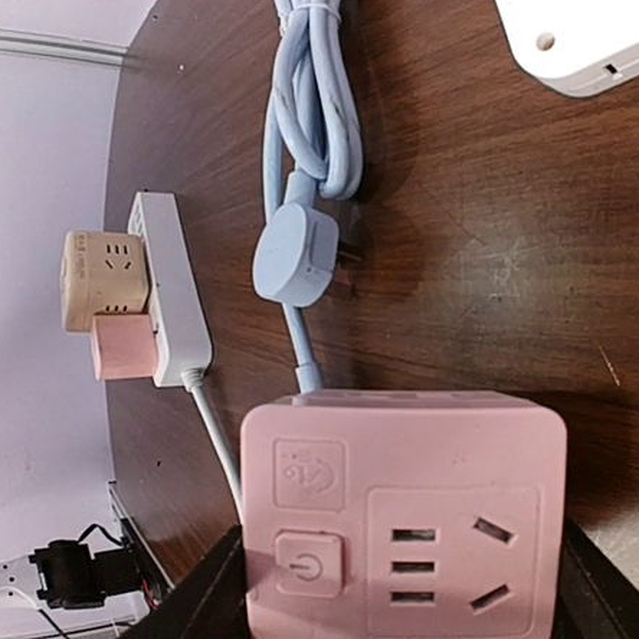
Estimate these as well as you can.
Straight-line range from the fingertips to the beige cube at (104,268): 285 mm.
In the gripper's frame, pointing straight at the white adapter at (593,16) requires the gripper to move up.
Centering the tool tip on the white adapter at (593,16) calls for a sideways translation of 49 mm to the right.
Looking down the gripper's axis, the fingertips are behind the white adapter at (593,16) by 56 mm.
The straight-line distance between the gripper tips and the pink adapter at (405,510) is 22 mm.
